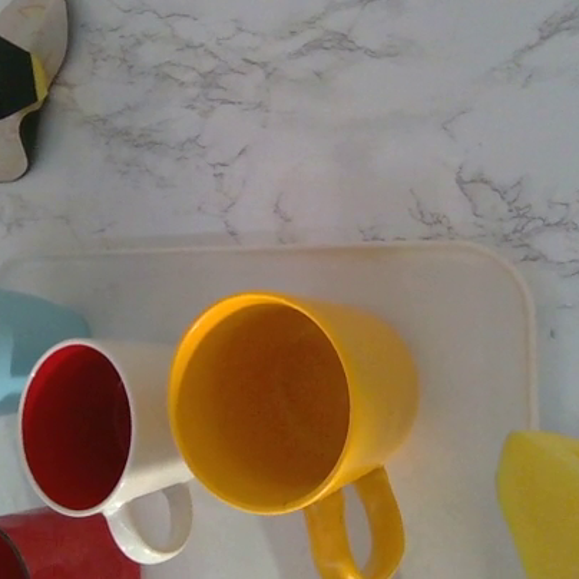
> Would moving the yellow cup at (260, 400) rightward in the camera view bring it horizontally closer to the red-lined cup at (80, 443)?
No.
> If you had to point to where the tray at (475, 307) isn't, would you point left or right of centre?
Left.
